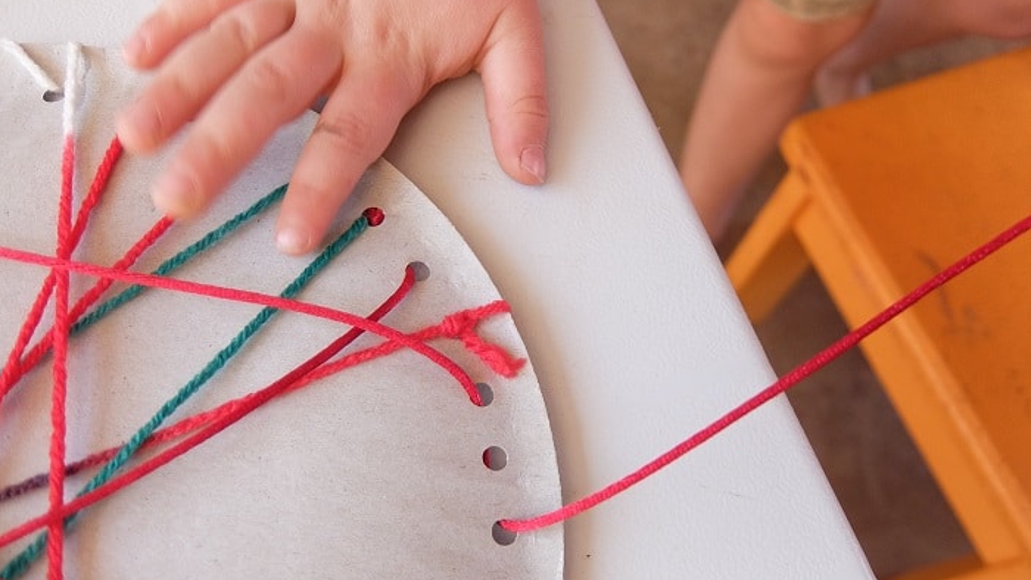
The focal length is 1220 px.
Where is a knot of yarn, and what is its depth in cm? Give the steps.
Location: (476, 342)
Opposite edges: (454, 312), (517, 373)
Apparent span = √((517 - 454)² + (373 - 312)²) = 88 px
Physical span ≈ 2.0 cm
Distance = focal length · physical span / apparent span = 1220 · 2.0 / 88 = 27.7 cm
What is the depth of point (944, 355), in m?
0.388
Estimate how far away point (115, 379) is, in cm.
26.9
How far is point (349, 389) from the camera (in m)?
0.274
